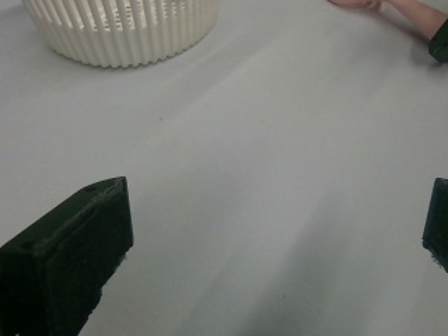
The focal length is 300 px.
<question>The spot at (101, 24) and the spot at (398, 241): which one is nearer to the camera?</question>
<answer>The spot at (398, 241)</answer>
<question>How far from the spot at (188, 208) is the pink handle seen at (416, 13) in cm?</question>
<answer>28.4 cm</answer>
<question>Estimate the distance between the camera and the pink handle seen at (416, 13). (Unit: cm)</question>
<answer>27.2 cm</answer>
